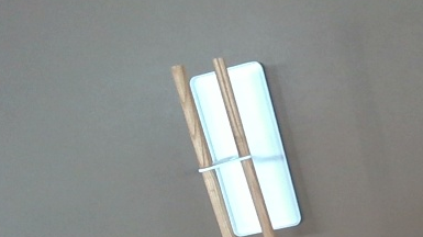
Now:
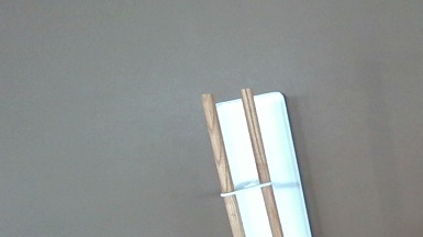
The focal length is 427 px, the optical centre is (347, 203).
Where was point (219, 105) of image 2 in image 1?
[194, 79]
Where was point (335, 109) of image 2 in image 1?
[316, 76]
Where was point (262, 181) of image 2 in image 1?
[241, 154]
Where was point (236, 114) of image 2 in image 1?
[212, 87]
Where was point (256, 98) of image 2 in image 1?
[232, 69]
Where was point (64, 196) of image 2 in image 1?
[46, 181]
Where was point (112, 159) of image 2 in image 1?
[91, 140]
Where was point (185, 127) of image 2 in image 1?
[162, 104]
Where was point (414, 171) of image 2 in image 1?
[401, 138]
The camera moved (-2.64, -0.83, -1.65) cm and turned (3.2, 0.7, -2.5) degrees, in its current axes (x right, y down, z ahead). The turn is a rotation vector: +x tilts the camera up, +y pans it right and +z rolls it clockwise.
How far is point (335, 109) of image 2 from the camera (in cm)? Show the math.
In image 1: (316, 76)
Lens distortion: small
Corrected for the turn = (316, 76) rotated by (-3.2, -0.7, 2.5) degrees = (316, 100)
Shift in x = 316 − 335 = -19 px
Pixels from centre = 316 − 347 = -31 px
Depth = (focal length × move right − pixels from centre × move ahead) / shift = (427 × (-2.64) − (-31) × (-1.65)) / (-19) = (-1127.28 − 51.15) / (-19) = -1178.43 / (-19) = 62.0 cm
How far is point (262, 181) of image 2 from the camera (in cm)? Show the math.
In image 1: (241, 154)
Lens distortion: small
Corrected for the turn = (241, 154) rotated by (-3.2, -0.7, 2.5) degrees = (238, 173)
Shift in x = 238 − 262 = -24 px
Pixels from centre = 238 − 347 = -109 px
Depth = (focal length × move right − pixels from centre × move ahead) / shift = (427 × (-2.64) − (-109) × (-1.65)) / (-24) = (-1127.28 − 179.85) / (-24) = -1307.13 / (-24) = 54.5 cm
